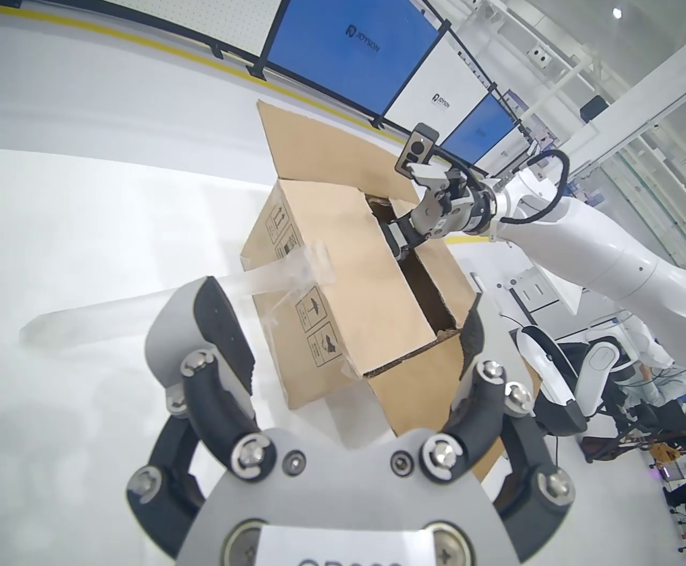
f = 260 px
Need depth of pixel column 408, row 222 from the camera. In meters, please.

approximately 0.352 meters

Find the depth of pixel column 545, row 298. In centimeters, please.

approximately 256.4 centimeters

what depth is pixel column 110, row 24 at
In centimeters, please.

approximately 136.9 centimeters

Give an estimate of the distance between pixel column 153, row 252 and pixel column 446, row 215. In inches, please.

approximately 14.9 inches

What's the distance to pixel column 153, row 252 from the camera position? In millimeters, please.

approximately 326 millimeters

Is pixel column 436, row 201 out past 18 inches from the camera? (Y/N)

N

